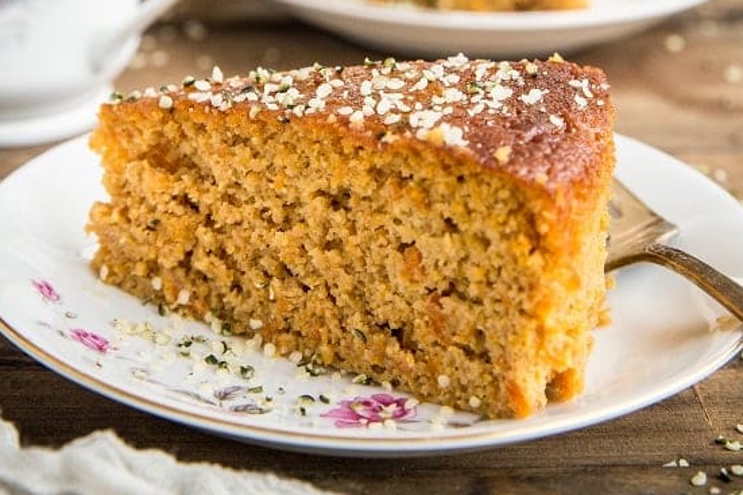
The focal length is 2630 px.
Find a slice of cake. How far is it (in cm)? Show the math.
Position in the image: (375, 217)
Opposite edges: (107, 181), (604, 248)
Apparent size = √((604 − 107)² + (248 − 181)²) = 501 px
Actual size ≈ 10.4 cm
Depth = focal length × actual size ÷ apparent size = 2630 × 10.4 ÷ 501 = 54.6 cm
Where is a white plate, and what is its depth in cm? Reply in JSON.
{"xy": [328, 402], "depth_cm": 52.5}
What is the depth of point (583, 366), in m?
0.53
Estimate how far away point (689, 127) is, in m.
0.69
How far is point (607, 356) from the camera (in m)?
0.54
